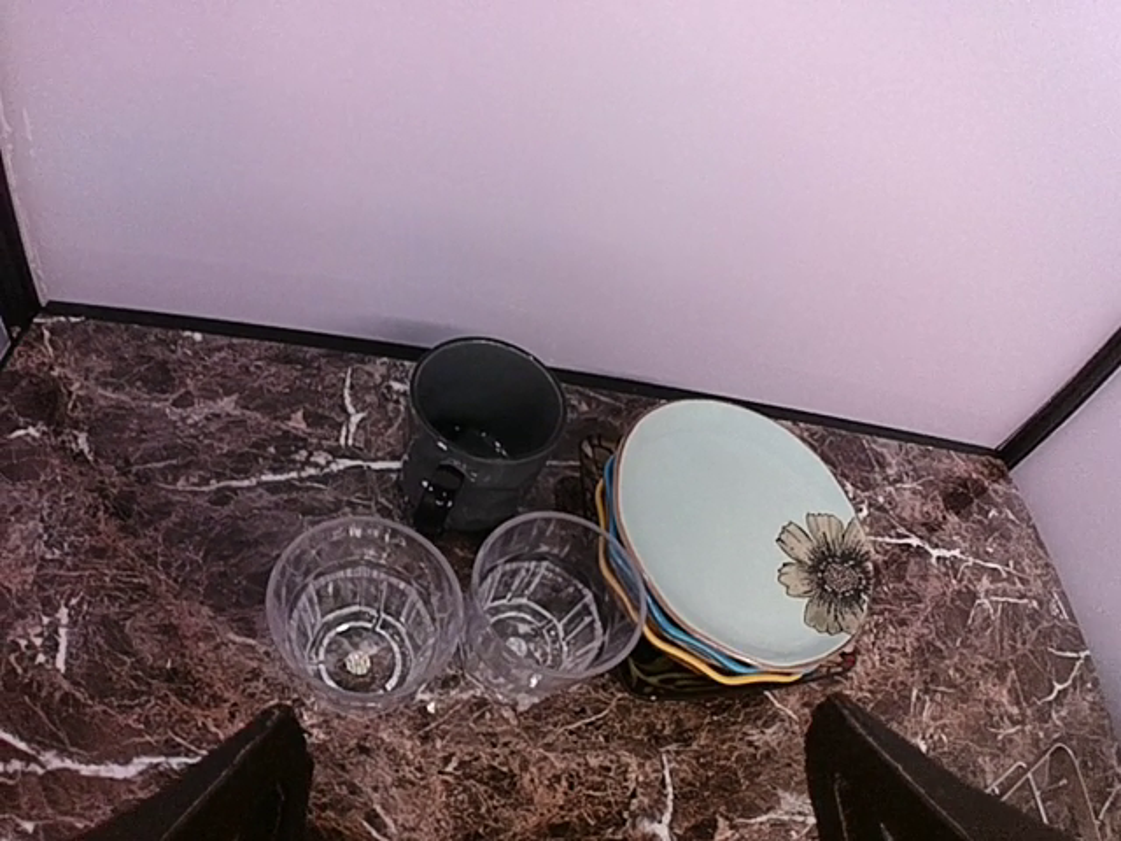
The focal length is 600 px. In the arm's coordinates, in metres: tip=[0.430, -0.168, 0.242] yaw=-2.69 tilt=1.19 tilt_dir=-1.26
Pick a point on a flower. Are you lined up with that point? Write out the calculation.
Flower: at (827, 570)
Spot straight below the gripper: (414, 825)
Offset right in the image ≈ 0.249 m
Offset up in the image ≈ 0.153 m
Image right, in the arm's axes = (cos(yaw), sin(yaw)) = (cos(-2.69), sin(-2.69)) = (-0.900, -0.436)
Image up, in the arm's axes = (-sin(yaw), cos(yaw)) = (0.436, -0.900)
Move = offset right · image right + offset up · image up = 0.249 · (-0.900, -0.436) + 0.153 · (0.436, -0.900) = (-0.157, -0.246) m
Goal = tip + move = (0.430, -0.168) + (-0.157, -0.246) = (0.273, -0.414) m
Distance to move = √((-0.157)² + (-0.246)²) = 0.292 m
Lined up (within 0.02 m)? 0.292 ≥ 0.02, so no
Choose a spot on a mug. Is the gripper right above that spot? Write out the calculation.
Mug: at (484, 402)
Spot straight below the gripper: (414, 825)
Offset right in the image ≈ 0.012 m
Offset up in the image ≈ 0.249 m
Image right, in the arm's axes = (cos(yaw), sin(yaw)) = (cos(-2.69), sin(-2.69)) = (-0.900, -0.436)
Image up, in the arm's axes = (-sin(yaw), cos(yaw)) = (0.436, -0.900)
Move = offset right · image right + offset up · image up = 0.012 · (-0.900, -0.436) + 0.249 · (0.436, -0.900) = (0.098, -0.229) m
Goal = tip + move = (0.430, -0.168) + (0.098, -0.229) = (0.528, -0.397) m
Distance to move = √(0.098² + (-0.229)²) = 0.249 m
Lined up (within 0.02 m)? 0.249 ≥ 0.02, so no
